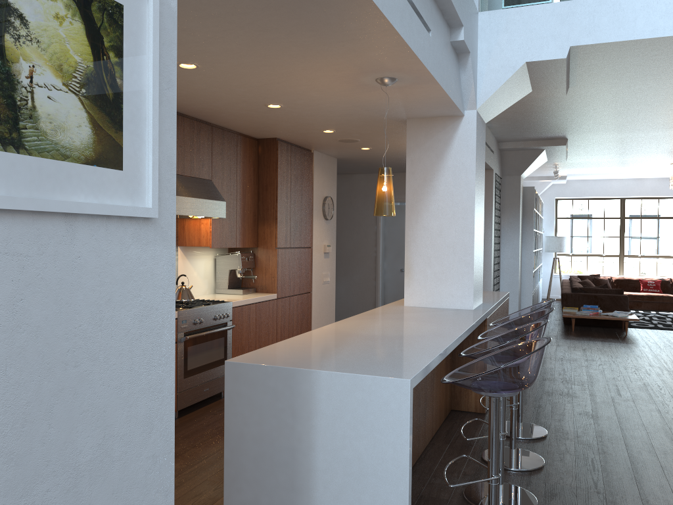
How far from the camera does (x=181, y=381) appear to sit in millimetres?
4628

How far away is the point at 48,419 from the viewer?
39.2 inches

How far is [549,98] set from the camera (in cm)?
632

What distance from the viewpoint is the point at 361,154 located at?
23.9ft

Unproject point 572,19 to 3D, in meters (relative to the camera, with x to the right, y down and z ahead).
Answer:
(1.86, -1.84, 4.60)

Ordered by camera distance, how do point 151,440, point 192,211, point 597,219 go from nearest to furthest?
1. point 151,440
2. point 192,211
3. point 597,219

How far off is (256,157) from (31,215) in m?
5.29

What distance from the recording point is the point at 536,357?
246 cm

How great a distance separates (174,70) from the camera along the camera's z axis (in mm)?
1293

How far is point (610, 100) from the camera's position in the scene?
20.8ft

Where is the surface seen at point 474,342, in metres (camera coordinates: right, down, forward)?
(1.15, 0.75, 4.86)

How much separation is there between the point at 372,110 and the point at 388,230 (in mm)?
5372

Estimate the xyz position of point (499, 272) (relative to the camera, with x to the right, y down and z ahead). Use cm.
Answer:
(273, 34, 976)

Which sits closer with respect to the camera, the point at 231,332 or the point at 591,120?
the point at 231,332

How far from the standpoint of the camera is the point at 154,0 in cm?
120

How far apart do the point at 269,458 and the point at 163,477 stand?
4.81ft

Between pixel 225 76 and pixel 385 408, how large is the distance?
2451 mm

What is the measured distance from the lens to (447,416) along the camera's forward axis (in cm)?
478

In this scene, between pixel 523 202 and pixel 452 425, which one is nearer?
pixel 452 425

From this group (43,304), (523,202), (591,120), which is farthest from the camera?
(523,202)

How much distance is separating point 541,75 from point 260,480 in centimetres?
415

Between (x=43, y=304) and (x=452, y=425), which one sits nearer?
(x=43, y=304)

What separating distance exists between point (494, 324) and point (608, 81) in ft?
9.32
